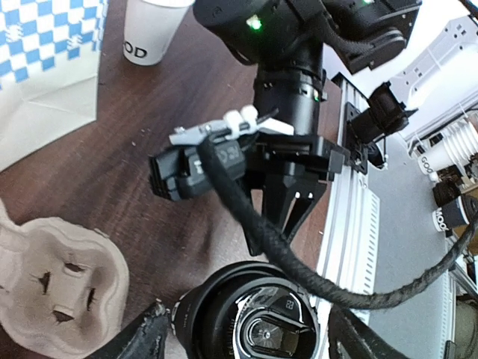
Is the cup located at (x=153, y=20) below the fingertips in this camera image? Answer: No.
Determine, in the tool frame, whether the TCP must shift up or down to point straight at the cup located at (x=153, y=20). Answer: Move up.
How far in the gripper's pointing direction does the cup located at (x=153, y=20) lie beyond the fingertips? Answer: Approximately 24.2 cm.
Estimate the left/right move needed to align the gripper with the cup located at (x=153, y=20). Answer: Maybe 11.5 cm left.
